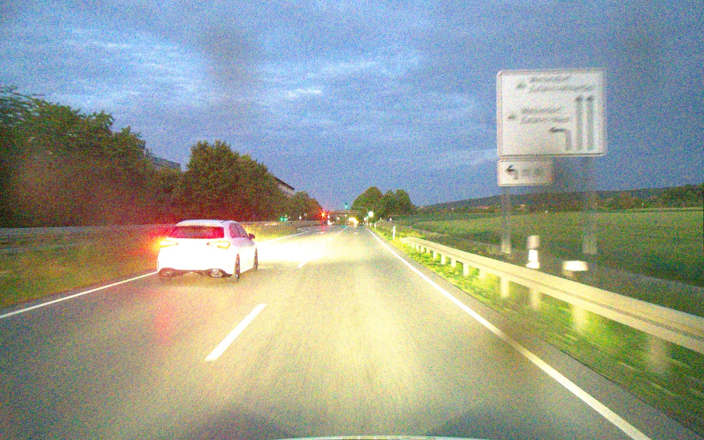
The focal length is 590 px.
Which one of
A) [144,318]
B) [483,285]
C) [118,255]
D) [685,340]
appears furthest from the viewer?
[118,255]

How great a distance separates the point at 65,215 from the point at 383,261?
33201 mm

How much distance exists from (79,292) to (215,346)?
6016 millimetres

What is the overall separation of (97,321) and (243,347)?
2834 mm

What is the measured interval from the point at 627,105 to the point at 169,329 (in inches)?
449

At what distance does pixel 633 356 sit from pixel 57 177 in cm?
4440

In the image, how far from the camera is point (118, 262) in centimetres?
1542

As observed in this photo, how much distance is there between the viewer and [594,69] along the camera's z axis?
14242mm

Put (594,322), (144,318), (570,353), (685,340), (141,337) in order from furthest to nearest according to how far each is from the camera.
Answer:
1. (144,318)
2. (594,322)
3. (141,337)
4. (570,353)
5. (685,340)

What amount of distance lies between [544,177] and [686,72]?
12.4ft

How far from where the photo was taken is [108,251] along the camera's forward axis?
16304mm

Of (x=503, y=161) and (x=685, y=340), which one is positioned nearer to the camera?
(x=685, y=340)

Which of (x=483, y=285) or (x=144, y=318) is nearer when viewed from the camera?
(x=144, y=318)

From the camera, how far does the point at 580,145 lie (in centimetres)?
1426

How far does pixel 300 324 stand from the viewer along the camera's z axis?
28.3 feet

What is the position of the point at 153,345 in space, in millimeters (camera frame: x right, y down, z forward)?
(-2469, 1478, 7138)

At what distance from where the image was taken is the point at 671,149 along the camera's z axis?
1362 centimetres

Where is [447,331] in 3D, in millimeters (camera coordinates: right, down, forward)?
(1240, 1511, 8179)

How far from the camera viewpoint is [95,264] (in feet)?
49.7

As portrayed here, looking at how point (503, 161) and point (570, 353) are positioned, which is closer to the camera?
point (570, 353)

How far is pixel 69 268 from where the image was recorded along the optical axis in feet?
41.6

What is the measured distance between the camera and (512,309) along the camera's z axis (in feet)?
35.0

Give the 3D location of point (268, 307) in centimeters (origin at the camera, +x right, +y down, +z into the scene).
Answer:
(-155, 150, 1025)
